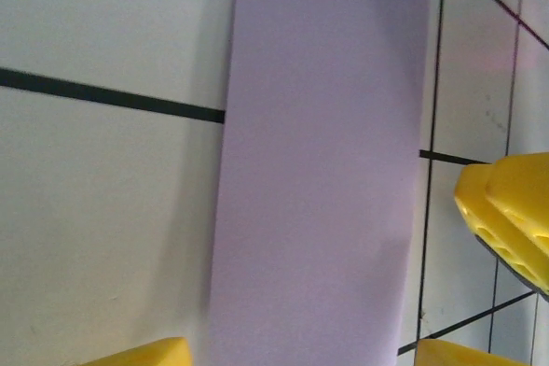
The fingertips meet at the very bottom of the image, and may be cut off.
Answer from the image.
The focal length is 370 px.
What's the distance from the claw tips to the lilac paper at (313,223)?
roughly 58 millimeters
